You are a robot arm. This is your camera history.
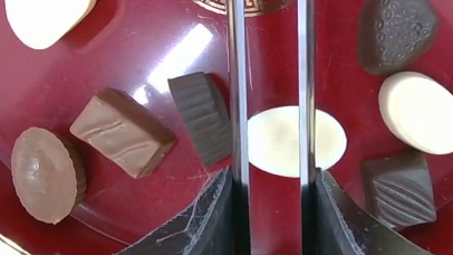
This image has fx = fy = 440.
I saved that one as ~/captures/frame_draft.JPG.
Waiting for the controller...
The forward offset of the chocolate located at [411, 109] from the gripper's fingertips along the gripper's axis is 3.0 cm.
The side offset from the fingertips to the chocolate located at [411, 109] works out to 5.2 cm to the right.
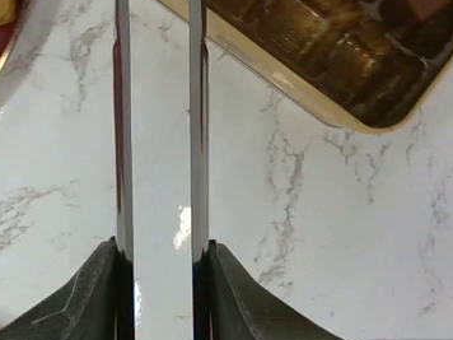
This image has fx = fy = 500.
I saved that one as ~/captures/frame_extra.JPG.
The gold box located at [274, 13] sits 19.3 cm from the gripper's fingertips.
